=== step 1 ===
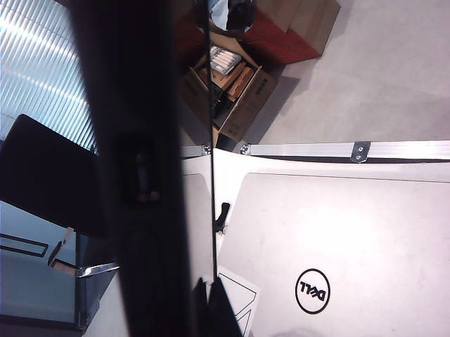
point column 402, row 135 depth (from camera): 1.1 m
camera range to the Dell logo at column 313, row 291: 0.3 m
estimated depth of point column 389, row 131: 1.1 m
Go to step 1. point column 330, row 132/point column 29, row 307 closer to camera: Point column 330, row 132
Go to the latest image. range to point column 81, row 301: 2.9 m
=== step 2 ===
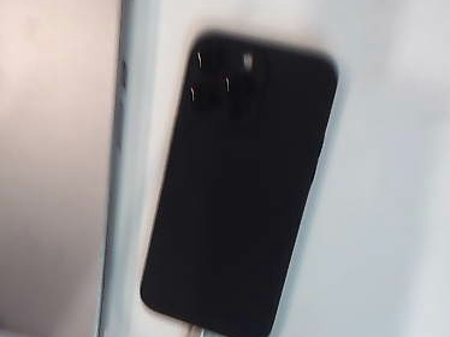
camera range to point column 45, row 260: 0.3 m
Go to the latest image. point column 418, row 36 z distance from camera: 0.3 m
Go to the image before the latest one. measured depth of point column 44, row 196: 1.3 m
